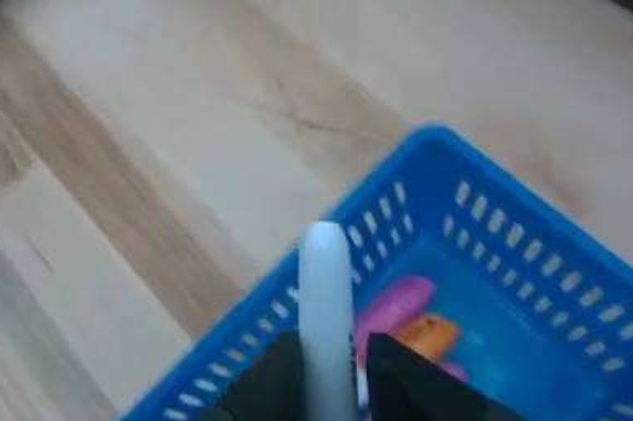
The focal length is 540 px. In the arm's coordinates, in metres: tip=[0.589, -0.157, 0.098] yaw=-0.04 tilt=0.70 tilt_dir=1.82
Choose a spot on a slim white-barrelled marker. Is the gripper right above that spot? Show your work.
Slim white-barrelled marker: pixel (326, 316)
Spot straight below the gripper: (332, 349)
Gap right in the picture ≈ 0.000 m
Gap up in the picture ≈ 0.005 m
Picture right, in the arm's axes = (cos(yaw), sin(yaw)) = (cos(-0.04), sin(-0.04)) = (0.999, -0.040)
Picture up, in the arm's axes = (-sin(yaw), cos(yaw)) = (0.040, 0.999)
Move = gap right × picture right + gap up × picture up = 0.000 × (0.999, -0.040) + 0.005 × (0.040, 0.999) = (0.000, 0.005) m
Target = tip + move = (0.589, -0.157) + (0.000, 0.005) = (0.589, -0.152) m
Distance to move = √(0.000² + 0.005²) = 0.005 m
Lined up (within 0.02 m)? 0.005 < 0.02, so yes
